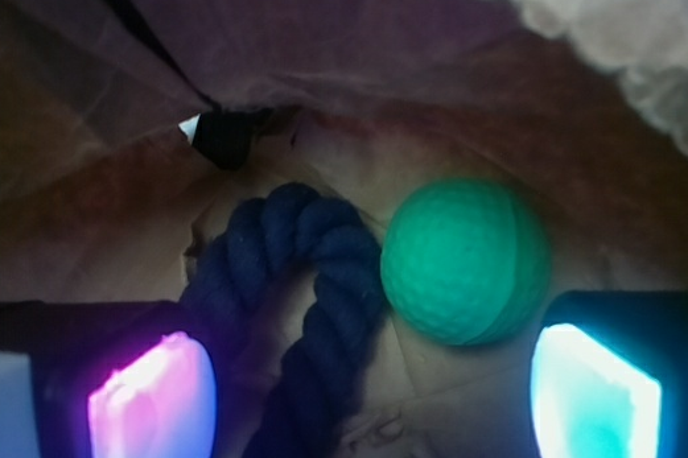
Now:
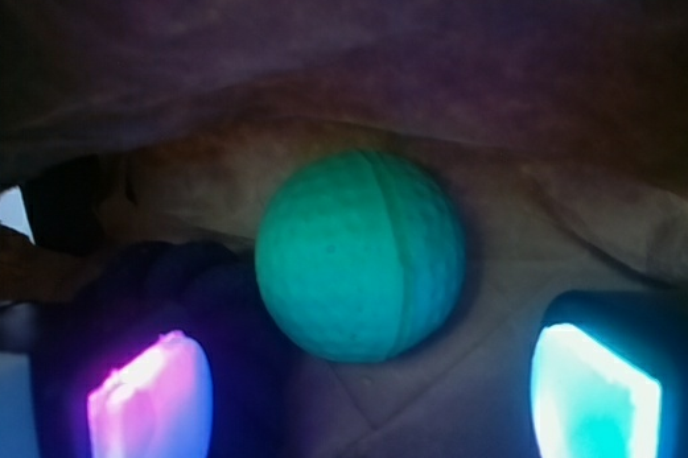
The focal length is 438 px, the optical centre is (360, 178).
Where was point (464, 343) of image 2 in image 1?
[508, 360]
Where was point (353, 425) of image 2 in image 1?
[404, 387]
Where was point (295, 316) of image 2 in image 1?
[413, 285]
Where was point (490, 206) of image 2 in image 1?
[563, 266]
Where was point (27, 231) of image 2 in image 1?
[189, 133]
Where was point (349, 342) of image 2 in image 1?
[447, 321]
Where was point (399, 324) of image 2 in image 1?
[491, 322]
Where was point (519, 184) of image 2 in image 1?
[592, 258]
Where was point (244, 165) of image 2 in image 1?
[385, 154]
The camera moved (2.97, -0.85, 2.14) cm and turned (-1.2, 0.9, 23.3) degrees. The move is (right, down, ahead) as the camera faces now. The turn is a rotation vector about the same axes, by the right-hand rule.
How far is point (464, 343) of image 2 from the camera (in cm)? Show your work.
Same point in image 1: (508, 360)
Lens distortion: small
Without the rotation = (508, 360) rotated by (1.2, -0.9, -23.3) degrees = (557, 278)
Disparity in x = 557 - 464 = 93 px
Pixels from centre = 557 - 360 = 197 px
Depth = (focal length · move right - pixels from centre · move ahead) / disparity = (438 · 2.97 - 197 · 2.14) / 93 = (1300.86 - 421.58) / 93 = 879.28 / 93 = 9.5 cm
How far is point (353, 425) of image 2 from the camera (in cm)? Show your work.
Same point in image 1: (404, 387)
Lens distortion: small
Without the rotation = (404, 387) rotated by (1.2, -0.9, -23.3) degrees = (473, 343)
Disparity in x = 473 - 353 = 120 px
Pixels from centre = 473 - 360 = 113 px
Depth = (focal length · move right - pixels from centre · move ahead) / disparity = (438 · 2.97 - 113 · 2.14) / 120 = (1300.86 - 241.82) / 120 = 1059.04 / 120 = 8.8 cm
